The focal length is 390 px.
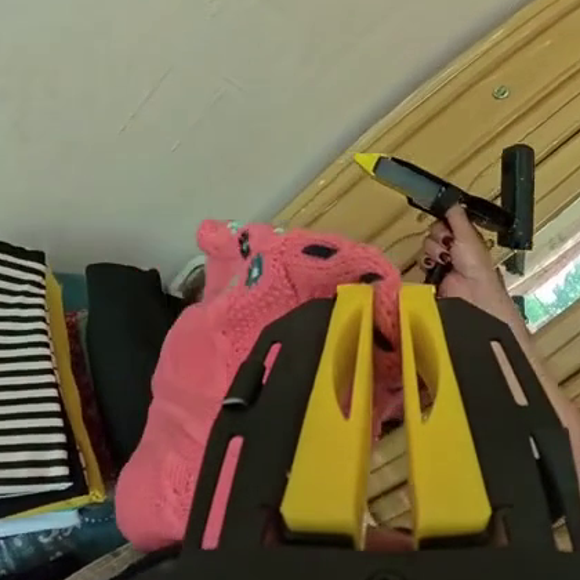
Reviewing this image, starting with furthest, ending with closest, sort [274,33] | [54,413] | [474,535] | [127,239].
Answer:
1. [127,239]
2. [274,33]
3. [54,413]
4. [474,535]

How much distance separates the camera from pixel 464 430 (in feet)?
0.228

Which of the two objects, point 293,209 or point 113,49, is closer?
point 113,49

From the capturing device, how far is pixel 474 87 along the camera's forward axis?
0.727 m

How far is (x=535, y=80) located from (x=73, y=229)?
104.7cm

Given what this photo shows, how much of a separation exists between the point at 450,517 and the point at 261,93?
0.808m

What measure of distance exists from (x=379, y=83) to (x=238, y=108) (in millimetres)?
327

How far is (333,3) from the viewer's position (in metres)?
0.607

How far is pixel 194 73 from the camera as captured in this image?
64.4 cm

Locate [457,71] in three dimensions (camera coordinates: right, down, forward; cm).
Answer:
(35.6, -50.6, 74.4)

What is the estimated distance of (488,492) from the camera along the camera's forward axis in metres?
0.058

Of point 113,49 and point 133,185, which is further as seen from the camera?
point 133,185

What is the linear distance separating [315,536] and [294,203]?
96.3 cm

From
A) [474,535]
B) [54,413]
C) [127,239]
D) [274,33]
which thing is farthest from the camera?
[127,239]

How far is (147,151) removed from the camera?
29.15 inches

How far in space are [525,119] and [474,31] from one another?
0.922 ft

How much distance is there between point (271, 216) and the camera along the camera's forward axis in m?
1.055

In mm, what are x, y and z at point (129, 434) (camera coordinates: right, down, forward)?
(-259, 217, 568)

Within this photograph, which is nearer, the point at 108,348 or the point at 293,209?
the point at 108,348

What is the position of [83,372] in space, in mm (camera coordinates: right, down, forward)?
(-347, 129, 603)

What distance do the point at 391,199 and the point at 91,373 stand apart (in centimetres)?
66.6

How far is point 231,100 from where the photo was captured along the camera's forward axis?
72.2 centimetres

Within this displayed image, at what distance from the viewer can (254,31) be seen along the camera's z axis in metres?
0.613
